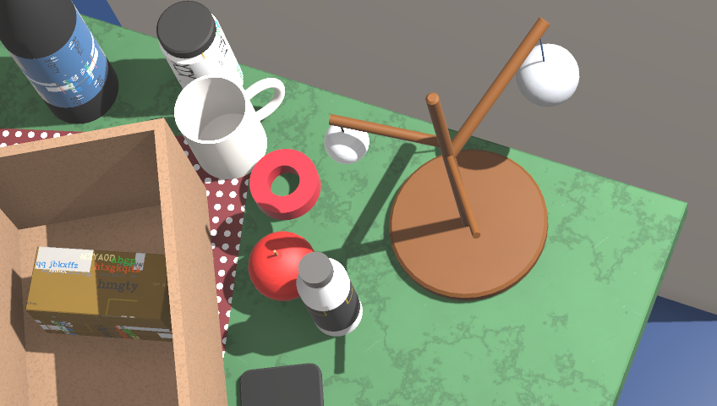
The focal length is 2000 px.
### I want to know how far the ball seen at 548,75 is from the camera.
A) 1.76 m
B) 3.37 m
A

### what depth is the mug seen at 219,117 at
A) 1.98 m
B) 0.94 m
A

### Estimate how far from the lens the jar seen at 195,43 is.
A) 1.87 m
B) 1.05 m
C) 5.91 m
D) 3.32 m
A

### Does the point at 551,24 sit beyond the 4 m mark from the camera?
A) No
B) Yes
A

